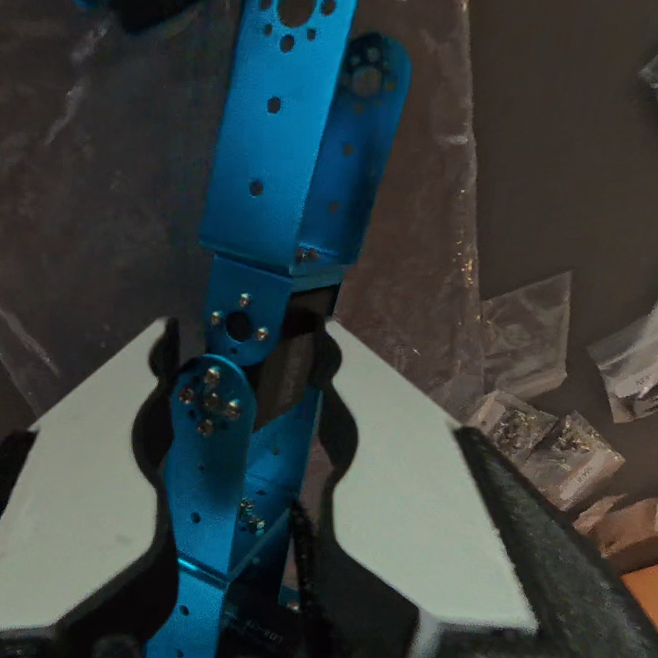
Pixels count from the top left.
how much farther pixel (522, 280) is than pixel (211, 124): 67 mm.
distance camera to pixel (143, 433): 89 mm.
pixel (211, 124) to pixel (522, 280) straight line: 138 mm.
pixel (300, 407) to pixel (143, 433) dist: 70 mm.
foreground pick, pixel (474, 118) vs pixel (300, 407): Pixel (300, 407).
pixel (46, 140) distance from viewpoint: 140 mm.
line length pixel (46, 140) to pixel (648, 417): 305 mm.
